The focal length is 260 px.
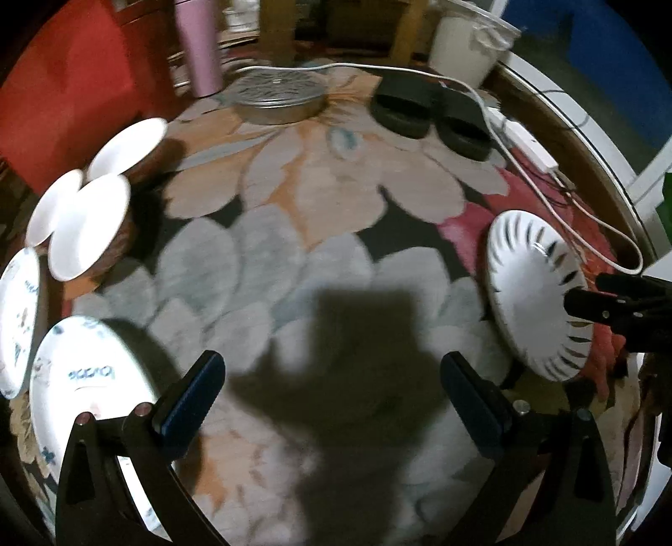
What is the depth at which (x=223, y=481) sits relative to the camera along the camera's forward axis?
135mm

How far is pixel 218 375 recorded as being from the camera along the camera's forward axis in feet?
0.313

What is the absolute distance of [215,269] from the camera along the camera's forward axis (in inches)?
7.92

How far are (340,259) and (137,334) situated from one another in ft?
0.622

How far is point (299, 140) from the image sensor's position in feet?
0.906

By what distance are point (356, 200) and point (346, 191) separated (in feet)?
0.050

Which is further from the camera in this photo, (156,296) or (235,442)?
(156,296)

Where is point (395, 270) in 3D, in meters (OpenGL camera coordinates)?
(0.052, 0.009, -0.221)

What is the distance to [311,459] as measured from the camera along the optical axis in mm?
153

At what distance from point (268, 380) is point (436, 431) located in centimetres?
13.7

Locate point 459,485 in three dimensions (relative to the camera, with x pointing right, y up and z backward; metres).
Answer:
(0.104, -0.171, -0.146)

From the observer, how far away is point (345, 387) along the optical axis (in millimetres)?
178

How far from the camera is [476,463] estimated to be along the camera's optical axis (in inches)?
6.09

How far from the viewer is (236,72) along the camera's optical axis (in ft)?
1.080

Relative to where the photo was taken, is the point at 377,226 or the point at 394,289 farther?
the point at 377,226

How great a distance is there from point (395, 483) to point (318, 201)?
25.5 cm

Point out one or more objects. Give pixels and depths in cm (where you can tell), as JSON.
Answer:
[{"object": "red box", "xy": [63, 84]}, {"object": "pink flask", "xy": [200, 46]}, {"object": "white bucket", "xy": [466, 46]}, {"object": "metal sieve-like dish", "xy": [277, 99], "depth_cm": 25.4}]

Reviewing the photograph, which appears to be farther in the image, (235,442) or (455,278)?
(455,278)
